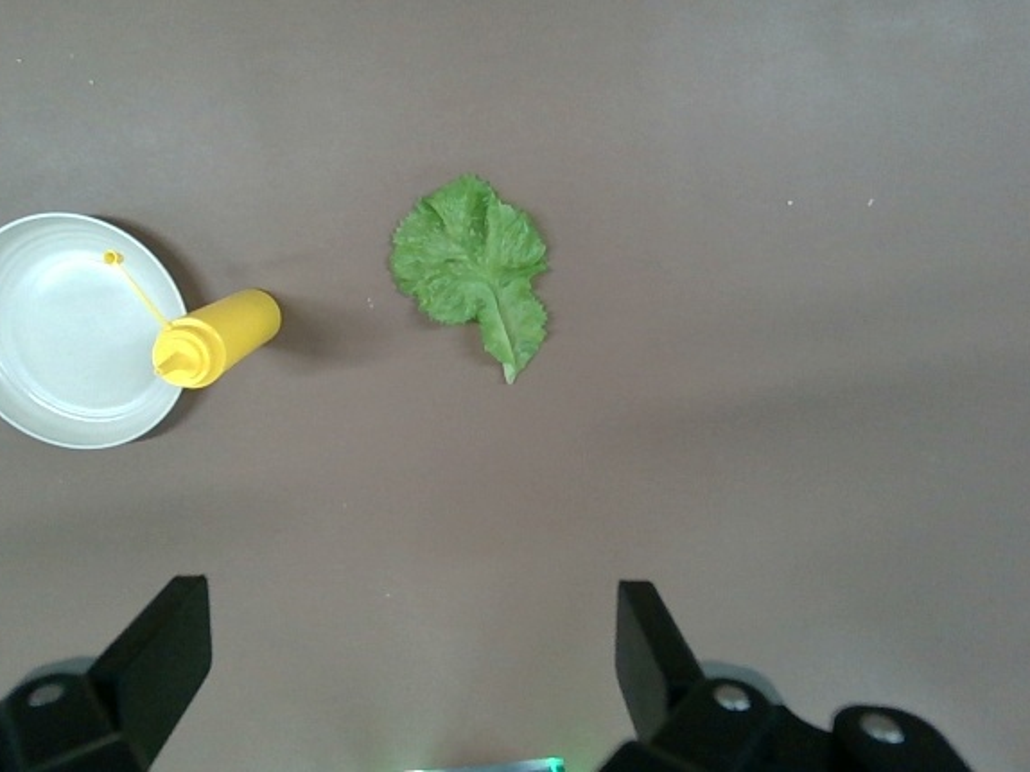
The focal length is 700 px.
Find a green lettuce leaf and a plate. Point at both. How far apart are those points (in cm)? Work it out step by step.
Green lettuce leaf: pixel (467, 259), depth ≈ 55.9 cm
Plate: pixel (52, 327), depth ≈ 59.1 cm
Gap in the image plane ≈ 35.9 cm
Depth gap = 59.1 - 55.9 = 3.2 cm
Straight-line distance = sqrt(gap in the image plane^2 + depth gap^2) = sqrt(35.9^2 + 3.2^2) = 36.0 cm
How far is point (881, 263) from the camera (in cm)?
56.9
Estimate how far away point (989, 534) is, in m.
0.62
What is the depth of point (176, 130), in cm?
55.9
